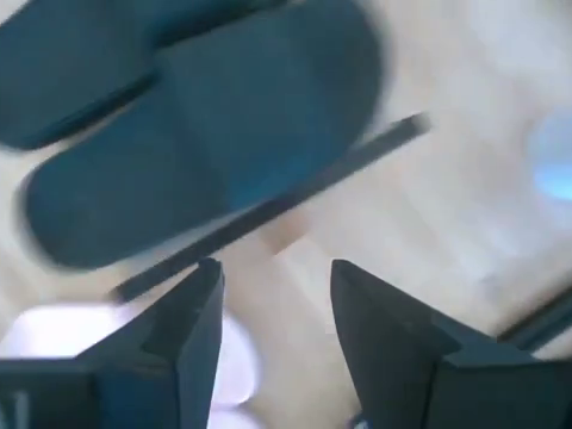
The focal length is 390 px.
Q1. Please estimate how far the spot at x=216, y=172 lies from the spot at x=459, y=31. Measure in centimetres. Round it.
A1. 32 centimetres

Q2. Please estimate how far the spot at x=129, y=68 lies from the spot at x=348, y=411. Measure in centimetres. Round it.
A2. 37 centimetres

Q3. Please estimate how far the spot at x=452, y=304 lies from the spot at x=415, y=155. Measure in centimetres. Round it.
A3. 15 centimetres

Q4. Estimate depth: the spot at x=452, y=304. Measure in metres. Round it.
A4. 0.39 metres

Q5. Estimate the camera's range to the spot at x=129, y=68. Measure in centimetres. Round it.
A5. 23 centimetres

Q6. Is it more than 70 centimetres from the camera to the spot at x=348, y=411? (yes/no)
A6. No

